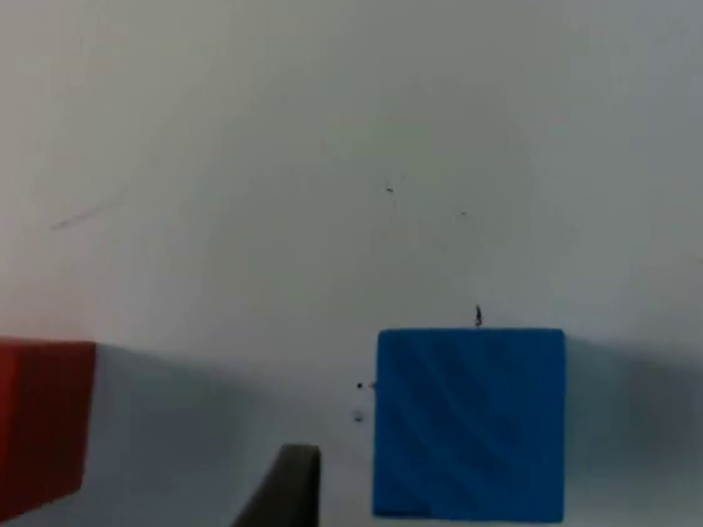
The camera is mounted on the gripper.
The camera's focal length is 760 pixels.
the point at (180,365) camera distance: 26.9 centimeters
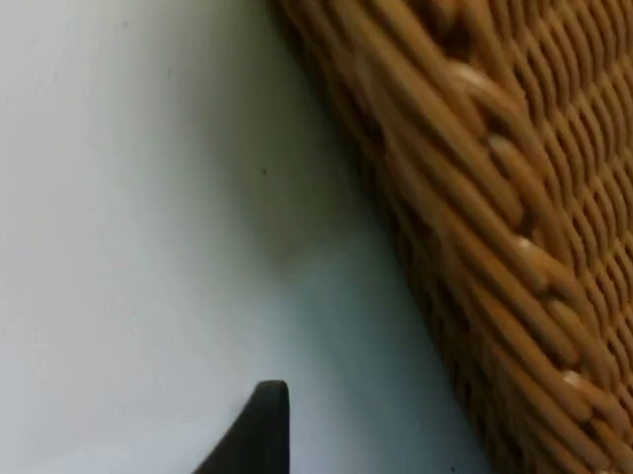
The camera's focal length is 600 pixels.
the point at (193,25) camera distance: 13.1 centimeters
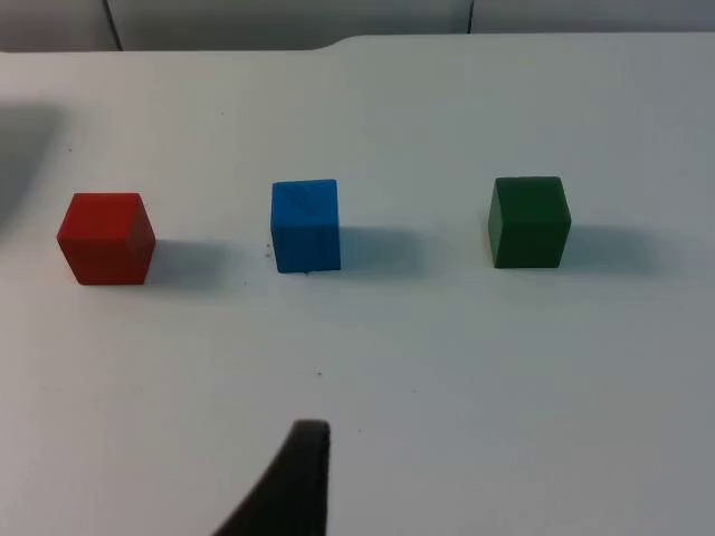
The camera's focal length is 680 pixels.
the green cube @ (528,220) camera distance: 49.0 centimeters
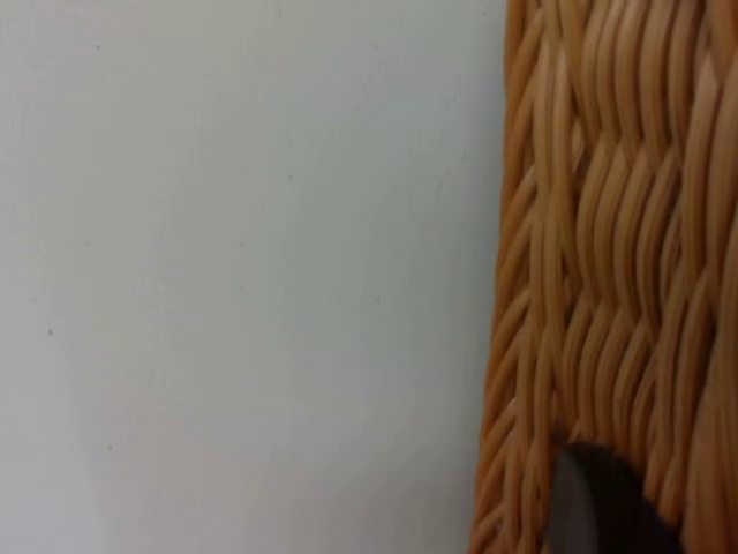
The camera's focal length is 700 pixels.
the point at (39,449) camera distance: 17.8 centimeters
